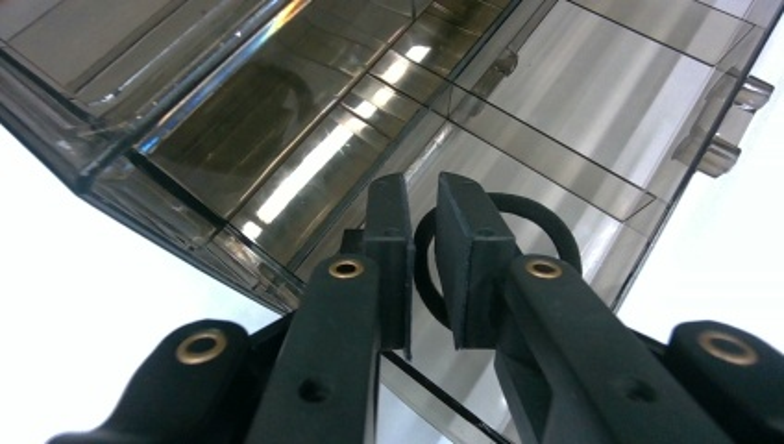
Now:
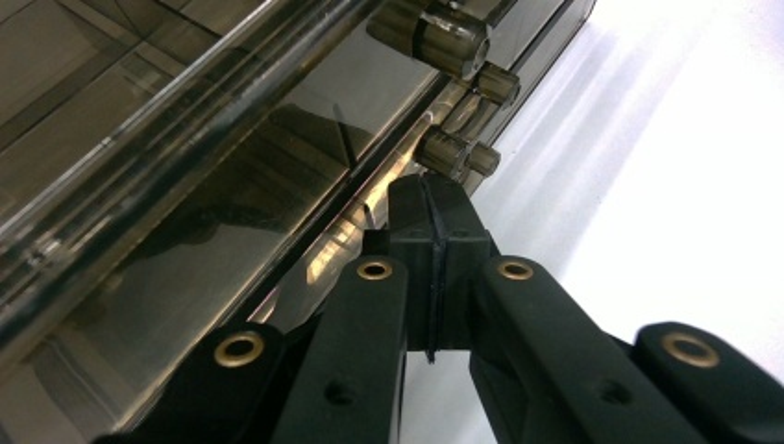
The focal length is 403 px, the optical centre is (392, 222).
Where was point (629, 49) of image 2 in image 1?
out of view
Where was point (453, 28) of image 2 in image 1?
out of view
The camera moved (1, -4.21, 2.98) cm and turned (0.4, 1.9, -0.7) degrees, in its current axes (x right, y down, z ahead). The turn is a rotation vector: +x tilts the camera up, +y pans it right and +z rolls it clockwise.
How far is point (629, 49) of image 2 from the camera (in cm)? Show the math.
Same point in image 1: out of view, so can't triangulate
Depth by eye ≈ 17.7 cm
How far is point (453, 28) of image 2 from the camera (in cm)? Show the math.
Same point in image 1: out of view, so can't triangulate
Depth by eye ≈ 6.6 cm
